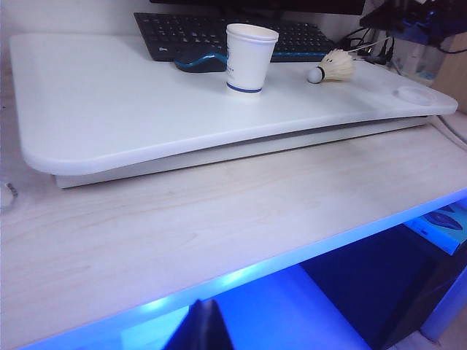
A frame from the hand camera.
**Question:** How far to the side of the end effector does the white paper cup lie? Measure in cm.
**Answer:** 2.0 centimeters right.

**Question:** how far do the fingers have to go forward to get to the white paper cup
Measure in cm.
**Answer:** 41.4 centimeters.

